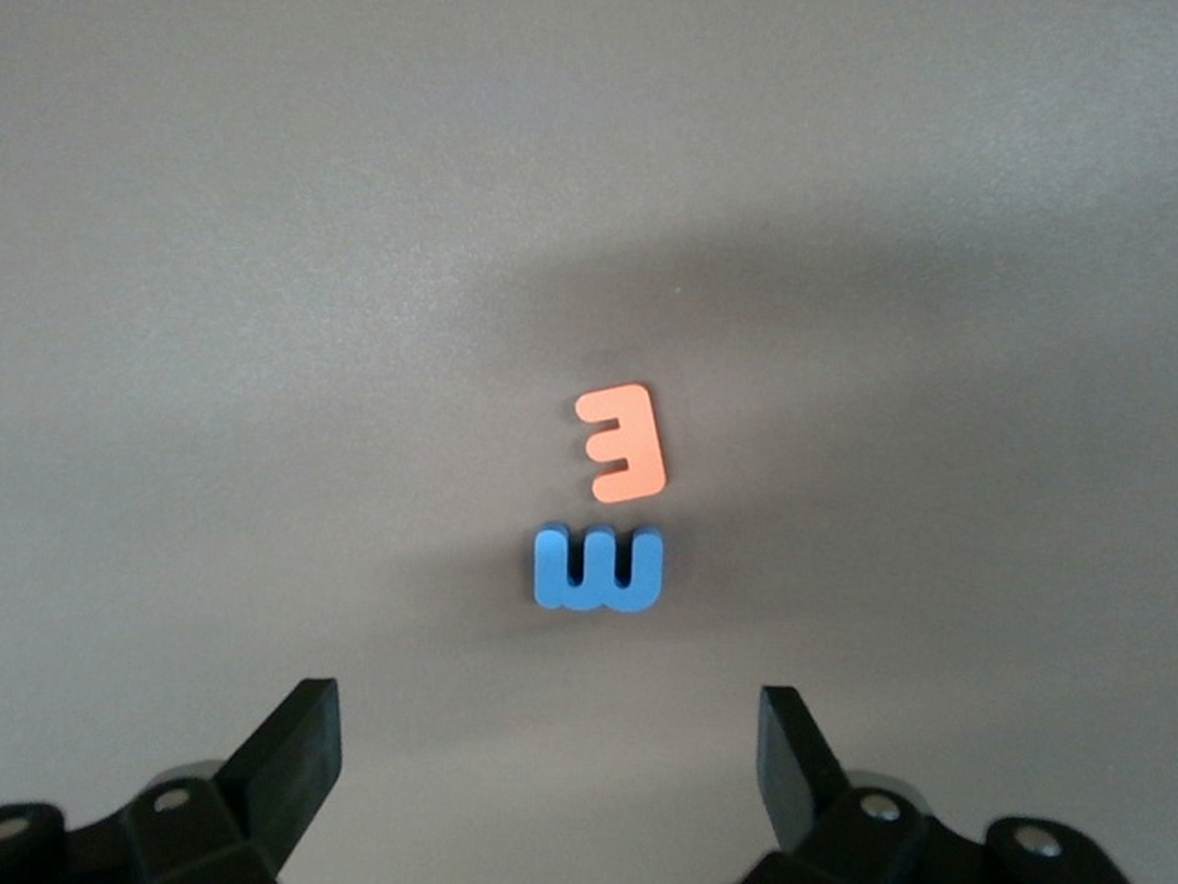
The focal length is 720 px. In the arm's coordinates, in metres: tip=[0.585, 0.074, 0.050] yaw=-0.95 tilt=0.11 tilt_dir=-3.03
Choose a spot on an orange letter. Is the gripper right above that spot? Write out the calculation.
Orange letter: pixel (632, 442)
Going straight down, the gripper lands at: (570, 620)
Gap right in the picture ≈ 0.021 m
Gap up in the picture ≈ 0.056 m
Picture right, in the arm's axes = (cos(yaw), sin(yaw)) = (cos(-0.95), sin(-0.95)) = (0.582, -0.813)
Picture up, in the arm's axes = (-sin(yaw), cos(yaw)) = (0.813, 0.582)
Move = gap right × picture right + gap up × picture up = 0.021 × (0.582, -0.813) + 0.056 × (0.813, 0.582) = (0.058, 0.016) m
Target = tip + move = (0.585, 0.074) + (0.058, 0.016) = (0.643, 0.090) m
Length of the move = √(0.058² + 0.016²) = 0.060 m
Lined up (within 0.02 m)? 0.060 ≥ 0.02, so no
